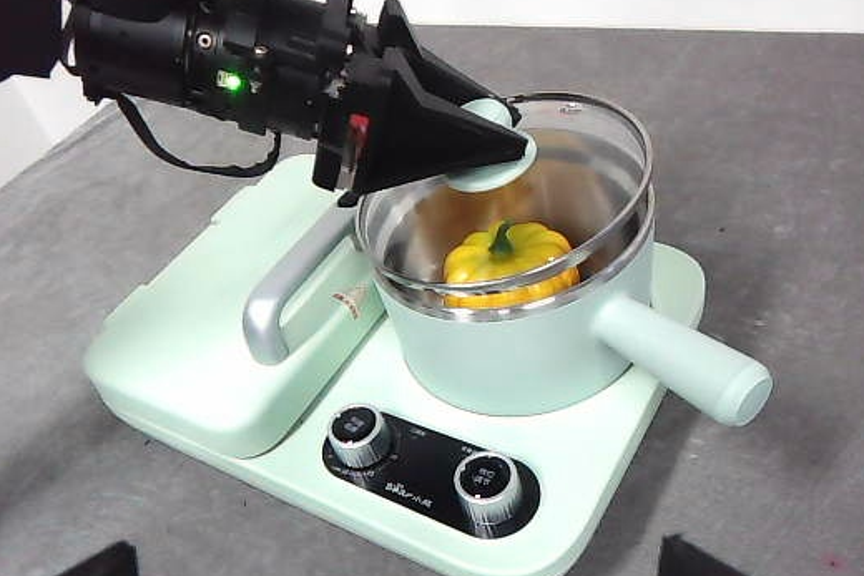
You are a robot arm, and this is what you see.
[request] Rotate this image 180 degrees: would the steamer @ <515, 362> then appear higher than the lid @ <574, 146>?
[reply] yes
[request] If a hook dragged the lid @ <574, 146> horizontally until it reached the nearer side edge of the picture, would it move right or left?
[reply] right
